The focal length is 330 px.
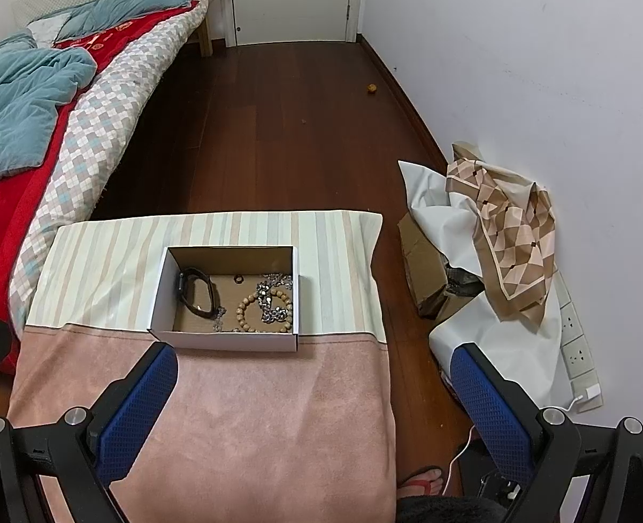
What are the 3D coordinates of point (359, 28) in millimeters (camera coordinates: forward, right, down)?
(1936, 289, -1678)

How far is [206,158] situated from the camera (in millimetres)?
1260

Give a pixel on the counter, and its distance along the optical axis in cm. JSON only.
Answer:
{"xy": [262, 428], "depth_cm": 36.3}

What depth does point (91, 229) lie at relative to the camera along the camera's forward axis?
50.2 centimetres

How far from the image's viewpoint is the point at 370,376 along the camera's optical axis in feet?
1.338

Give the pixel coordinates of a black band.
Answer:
[197,293]

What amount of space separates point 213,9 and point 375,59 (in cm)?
115.4

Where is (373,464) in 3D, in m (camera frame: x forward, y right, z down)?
(0.346, 0.065, 0.249)

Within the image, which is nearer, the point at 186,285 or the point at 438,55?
the point at 186,285

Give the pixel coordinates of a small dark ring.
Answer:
(238, 279)

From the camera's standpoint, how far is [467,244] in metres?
0.833

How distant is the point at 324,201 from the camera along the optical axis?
116.4 cm

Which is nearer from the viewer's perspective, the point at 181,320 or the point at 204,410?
the point at 204,410

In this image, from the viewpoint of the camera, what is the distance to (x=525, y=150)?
0.729 meters

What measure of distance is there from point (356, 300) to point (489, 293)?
0.443 meters

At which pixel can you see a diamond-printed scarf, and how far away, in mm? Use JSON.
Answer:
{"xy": [508, 230], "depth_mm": 715}

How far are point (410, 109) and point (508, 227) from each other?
98.5 centimetres

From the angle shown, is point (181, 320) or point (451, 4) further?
point (451, 4)

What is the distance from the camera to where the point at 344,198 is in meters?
1.176

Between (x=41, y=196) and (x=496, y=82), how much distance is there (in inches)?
47.80

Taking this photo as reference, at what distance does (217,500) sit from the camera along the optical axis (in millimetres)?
307
